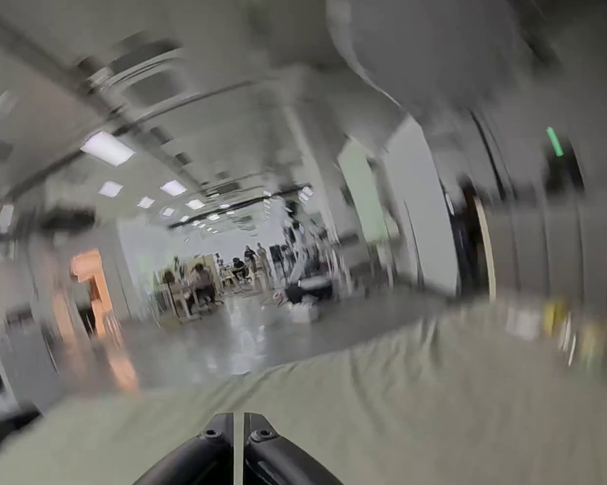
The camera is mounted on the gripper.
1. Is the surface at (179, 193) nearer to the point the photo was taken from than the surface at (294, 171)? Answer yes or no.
yes
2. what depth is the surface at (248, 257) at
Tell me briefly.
The camera is 5.43 m from the surface at (248, 257).
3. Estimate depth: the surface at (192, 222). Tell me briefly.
5.28 m.
